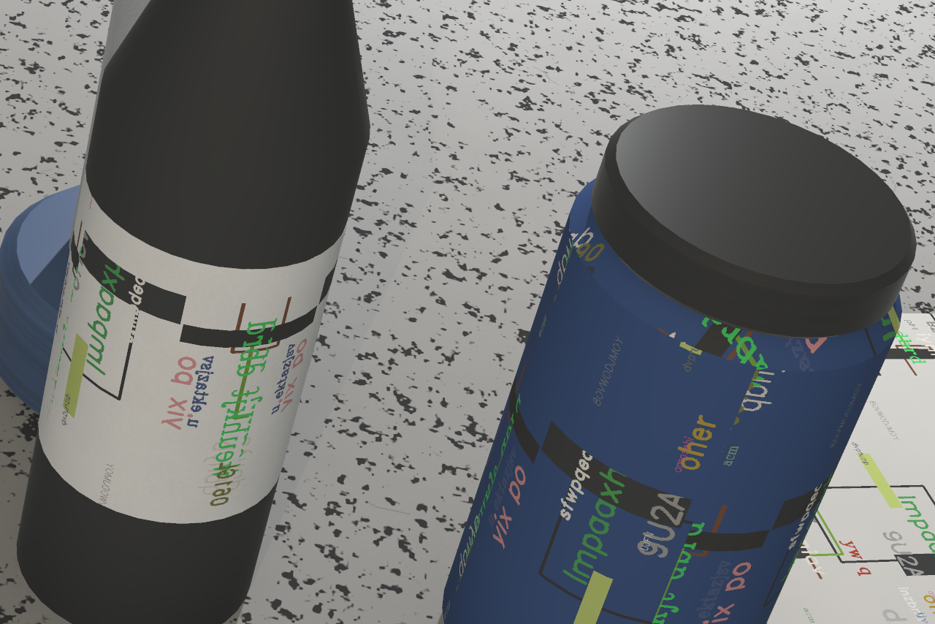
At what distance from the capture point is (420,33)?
0.843 meters

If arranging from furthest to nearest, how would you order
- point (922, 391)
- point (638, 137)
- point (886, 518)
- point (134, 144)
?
point (922, 391) → point (886, 518) → point (638, 137) → point (134, 144)

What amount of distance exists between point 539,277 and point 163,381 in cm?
23.8

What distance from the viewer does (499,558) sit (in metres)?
0.556

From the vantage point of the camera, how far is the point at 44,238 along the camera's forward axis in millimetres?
627

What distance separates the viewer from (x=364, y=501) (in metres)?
0.627

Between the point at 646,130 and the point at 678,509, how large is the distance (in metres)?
0.086

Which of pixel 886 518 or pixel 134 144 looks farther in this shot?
pixel 886 518

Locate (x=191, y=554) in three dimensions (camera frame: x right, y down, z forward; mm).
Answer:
(-66, 58, 550)

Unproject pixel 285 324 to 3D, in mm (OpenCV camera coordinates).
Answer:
(-41, 3, 517)

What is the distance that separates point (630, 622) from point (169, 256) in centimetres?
14.0

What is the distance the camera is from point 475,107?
811 mm

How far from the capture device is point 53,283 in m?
0.612

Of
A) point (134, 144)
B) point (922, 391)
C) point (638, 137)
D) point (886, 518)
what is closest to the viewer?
point (134, 144)

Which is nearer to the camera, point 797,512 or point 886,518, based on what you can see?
point 797,512

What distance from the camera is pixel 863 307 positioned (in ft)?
1.644

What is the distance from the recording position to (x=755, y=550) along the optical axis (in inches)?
21.06

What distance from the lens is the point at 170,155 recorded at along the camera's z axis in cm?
48.5

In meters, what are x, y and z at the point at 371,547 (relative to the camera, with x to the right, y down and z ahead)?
(-0.025, 0.063, 0.613)

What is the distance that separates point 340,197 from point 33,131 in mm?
252

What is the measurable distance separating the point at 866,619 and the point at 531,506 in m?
0.115

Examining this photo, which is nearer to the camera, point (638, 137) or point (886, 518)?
point (638, 137)

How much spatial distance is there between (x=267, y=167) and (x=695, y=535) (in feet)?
0.428
